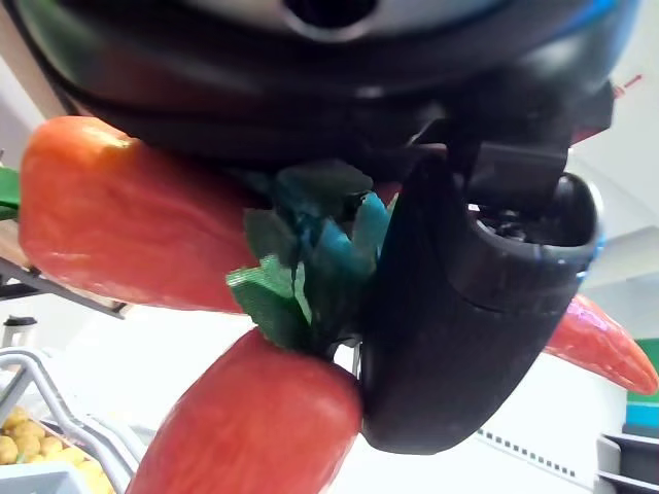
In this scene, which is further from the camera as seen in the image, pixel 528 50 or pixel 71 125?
pixel 71 125

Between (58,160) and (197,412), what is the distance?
0.058 m

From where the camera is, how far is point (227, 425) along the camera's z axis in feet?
0.202

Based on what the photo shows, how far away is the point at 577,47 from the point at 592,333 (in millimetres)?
80

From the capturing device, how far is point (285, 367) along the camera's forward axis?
6.5 cm

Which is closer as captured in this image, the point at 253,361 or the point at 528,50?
the point at 528,50

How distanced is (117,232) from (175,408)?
40mm

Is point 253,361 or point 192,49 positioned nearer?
point 192,49

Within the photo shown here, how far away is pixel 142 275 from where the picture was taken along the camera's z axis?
0.223ft

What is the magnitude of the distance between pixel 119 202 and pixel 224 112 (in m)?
0.032

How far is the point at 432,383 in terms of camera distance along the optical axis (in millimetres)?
58

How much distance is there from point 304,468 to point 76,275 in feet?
0.208

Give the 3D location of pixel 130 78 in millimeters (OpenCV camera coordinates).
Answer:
(-31, -27, 46)

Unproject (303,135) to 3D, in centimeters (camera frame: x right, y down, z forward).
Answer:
(-0.7, -2.3, 5.4)

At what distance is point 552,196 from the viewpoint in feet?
0.168

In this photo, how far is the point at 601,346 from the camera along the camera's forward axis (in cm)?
8.8

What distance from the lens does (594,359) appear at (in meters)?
0.089

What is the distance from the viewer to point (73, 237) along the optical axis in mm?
64

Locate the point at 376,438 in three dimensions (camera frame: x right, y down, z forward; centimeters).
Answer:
(0.8, 3.9, 7.0)

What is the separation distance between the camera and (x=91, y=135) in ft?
0.209

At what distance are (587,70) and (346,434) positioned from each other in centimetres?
7.5
